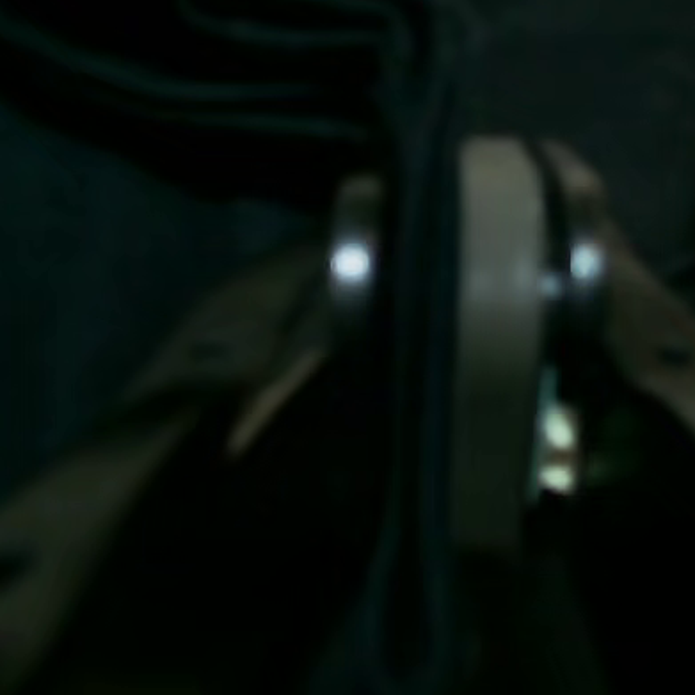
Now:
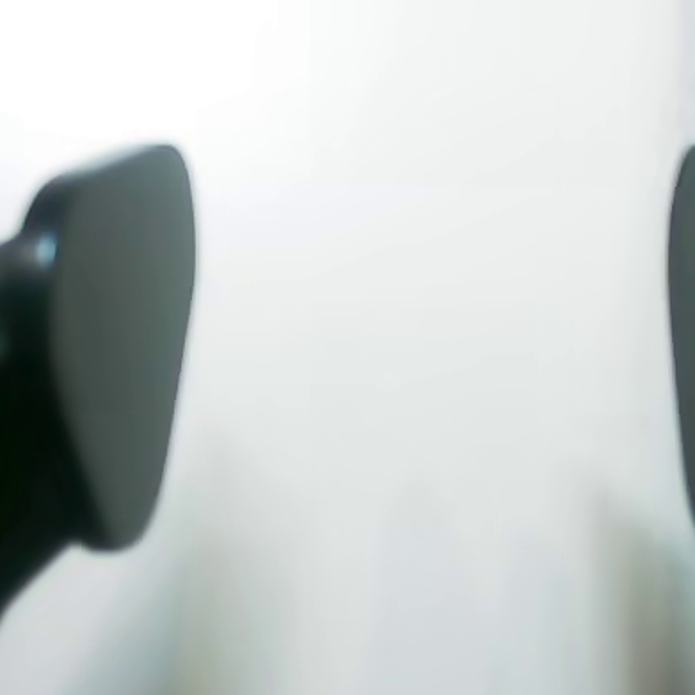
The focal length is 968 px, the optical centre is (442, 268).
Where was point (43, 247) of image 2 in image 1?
moved
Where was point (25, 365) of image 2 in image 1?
on the gripper
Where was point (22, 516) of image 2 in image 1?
on the gripper
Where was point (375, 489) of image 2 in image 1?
out of view
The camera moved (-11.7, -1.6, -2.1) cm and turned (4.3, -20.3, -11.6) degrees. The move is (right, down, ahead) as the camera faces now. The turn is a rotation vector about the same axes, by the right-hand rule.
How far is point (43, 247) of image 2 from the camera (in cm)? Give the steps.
Match in image 1: it moved, so can't triangulate
Depth by eye ≈ 8.0 cm
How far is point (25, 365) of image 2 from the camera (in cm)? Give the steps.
Match in image 1: it moves with the camera, so can't triangulate
Depth by eye ≈ 7.8 cm
